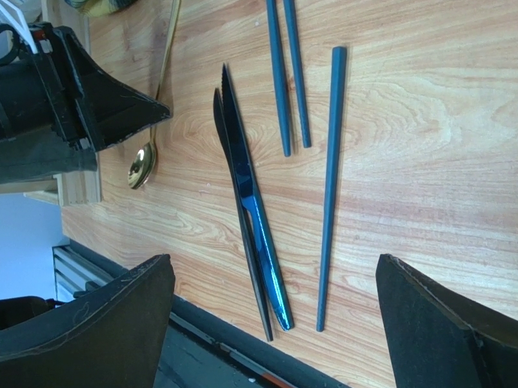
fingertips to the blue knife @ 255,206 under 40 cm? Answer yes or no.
yes
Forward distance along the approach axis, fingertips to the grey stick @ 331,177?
~10.6 cm
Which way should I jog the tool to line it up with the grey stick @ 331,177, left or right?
right
